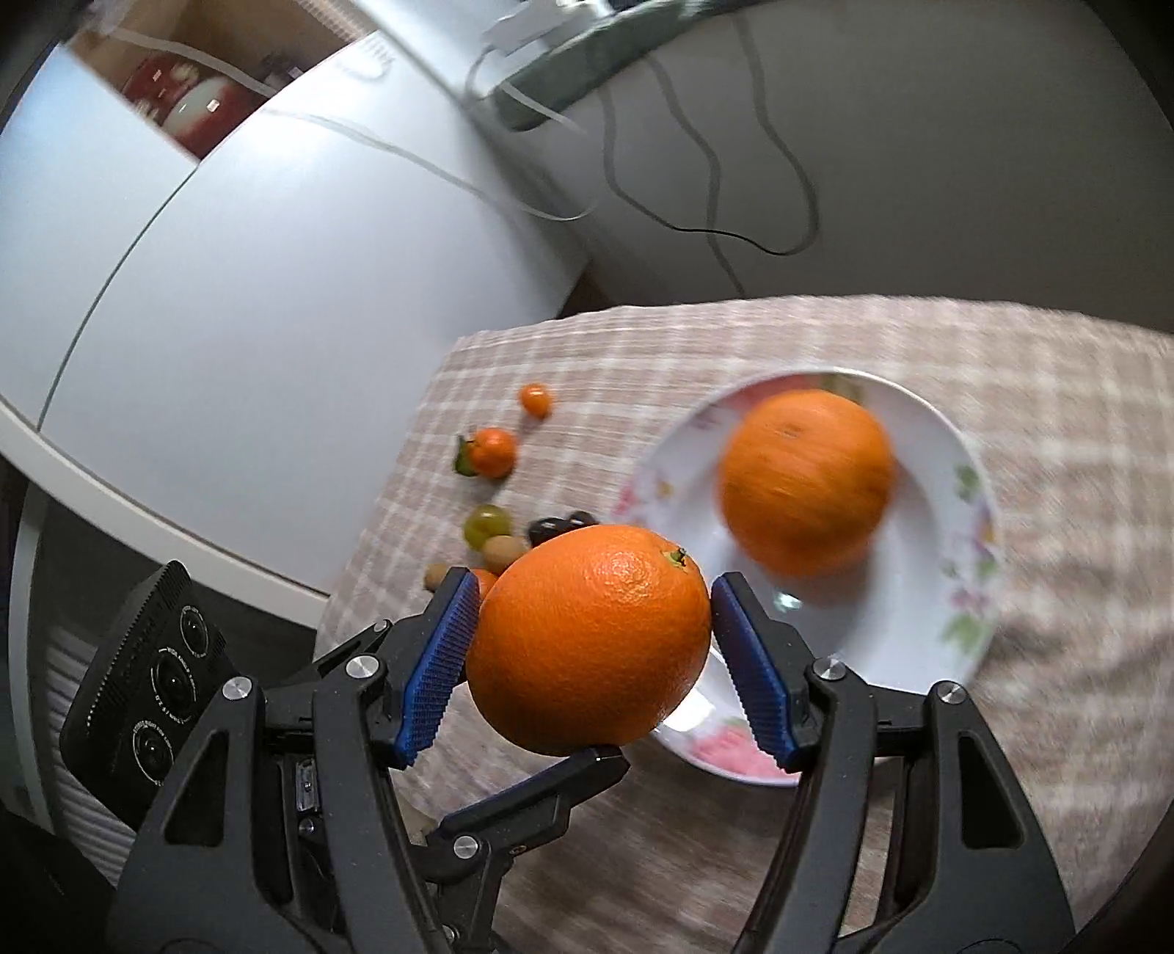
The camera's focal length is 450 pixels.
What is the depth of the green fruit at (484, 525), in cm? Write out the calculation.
Real span: about 3.5 cm
Opposite edges: (463, 537), (507, 513)
Span in pixels = sqrt((507 - 463)^2 + (537 - 513)^2) = 50 px
Depth = focal length * real span / span in pixels = 450 * 3.5 / 50 = 31.5 cm
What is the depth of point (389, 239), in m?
0.451
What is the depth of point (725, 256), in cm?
55.2
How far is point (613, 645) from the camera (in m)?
0.101
